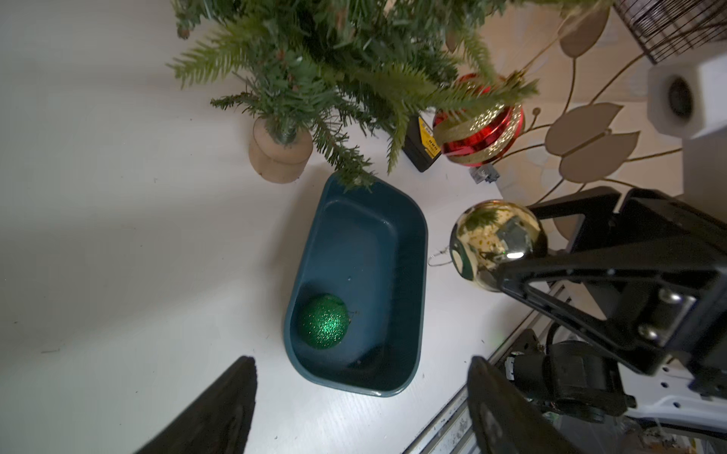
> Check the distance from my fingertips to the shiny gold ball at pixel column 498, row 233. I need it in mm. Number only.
120
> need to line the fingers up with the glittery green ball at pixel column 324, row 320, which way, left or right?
left
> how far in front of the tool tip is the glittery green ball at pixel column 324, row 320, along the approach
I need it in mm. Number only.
137
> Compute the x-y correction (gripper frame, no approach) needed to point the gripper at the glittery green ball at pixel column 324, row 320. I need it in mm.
41 left / 119 down
